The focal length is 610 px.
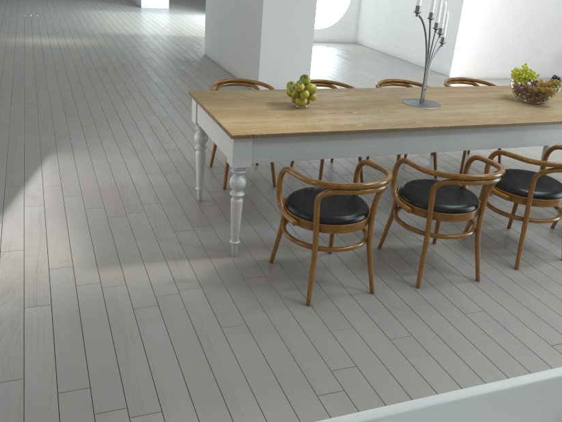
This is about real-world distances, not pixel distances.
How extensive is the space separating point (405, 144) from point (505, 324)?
1222 mm

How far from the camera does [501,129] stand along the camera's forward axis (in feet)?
13.3

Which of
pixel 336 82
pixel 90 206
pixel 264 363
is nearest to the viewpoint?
pixel 264 363

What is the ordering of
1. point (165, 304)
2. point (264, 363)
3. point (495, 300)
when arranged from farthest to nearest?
1. point (495, 300)
2. point (165, 304)
3. point (264, 363)

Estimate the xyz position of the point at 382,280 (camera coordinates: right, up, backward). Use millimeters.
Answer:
(596, -408, -3598)

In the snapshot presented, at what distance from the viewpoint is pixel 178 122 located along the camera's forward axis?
623cm

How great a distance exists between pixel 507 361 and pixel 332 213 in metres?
1.11

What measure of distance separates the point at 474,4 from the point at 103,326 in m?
8.01

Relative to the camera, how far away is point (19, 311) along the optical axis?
304 cm

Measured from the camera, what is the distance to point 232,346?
292 cm

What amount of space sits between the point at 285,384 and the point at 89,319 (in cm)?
105

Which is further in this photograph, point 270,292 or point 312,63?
point 312,63

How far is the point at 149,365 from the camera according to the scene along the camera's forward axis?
274cm

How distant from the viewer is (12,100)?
652 cm

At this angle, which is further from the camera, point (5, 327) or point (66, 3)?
point (66, 3)

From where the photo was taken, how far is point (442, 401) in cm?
117

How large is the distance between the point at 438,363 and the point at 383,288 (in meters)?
0.67

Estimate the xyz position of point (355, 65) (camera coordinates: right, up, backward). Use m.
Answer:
(1.22, 2.37, -9.92)

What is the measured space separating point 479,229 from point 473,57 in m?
6.62

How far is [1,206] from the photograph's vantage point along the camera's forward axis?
4112 millimetres

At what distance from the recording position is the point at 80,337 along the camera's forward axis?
9.47ft

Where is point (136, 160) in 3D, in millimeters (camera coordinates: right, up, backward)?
(-1223, 428, -5124)

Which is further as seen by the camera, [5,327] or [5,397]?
[5,327]
